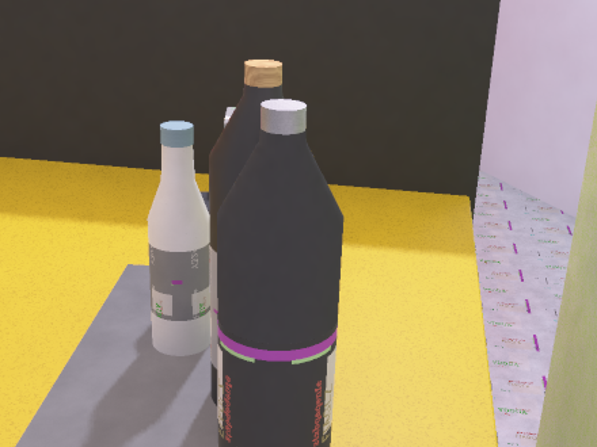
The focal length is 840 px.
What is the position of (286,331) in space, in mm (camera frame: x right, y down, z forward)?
(-8, 73, 571)

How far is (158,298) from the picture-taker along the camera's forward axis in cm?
83.1

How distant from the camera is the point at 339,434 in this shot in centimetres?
73.6

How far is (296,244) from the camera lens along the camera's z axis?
0.55 metres

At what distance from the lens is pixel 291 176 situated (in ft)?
1.80

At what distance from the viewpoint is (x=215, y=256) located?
713 mm

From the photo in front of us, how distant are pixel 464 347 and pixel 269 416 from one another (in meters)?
0.35

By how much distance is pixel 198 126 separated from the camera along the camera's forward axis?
1337 mm

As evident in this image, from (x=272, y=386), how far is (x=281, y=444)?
50 mm

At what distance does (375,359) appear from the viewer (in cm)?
85.3

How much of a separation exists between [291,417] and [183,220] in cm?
26.4

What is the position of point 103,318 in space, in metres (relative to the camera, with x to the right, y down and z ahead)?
(-0.210, 0.103, 0.914)

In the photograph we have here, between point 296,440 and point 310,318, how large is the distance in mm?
100

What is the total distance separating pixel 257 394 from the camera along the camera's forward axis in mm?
592

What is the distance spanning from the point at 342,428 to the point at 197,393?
0.14 metres

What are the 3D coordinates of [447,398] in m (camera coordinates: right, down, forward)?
(0.141, 0.167, 0.791)

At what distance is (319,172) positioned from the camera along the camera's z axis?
56.8 centimetres

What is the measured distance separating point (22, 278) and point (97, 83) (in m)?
0.44
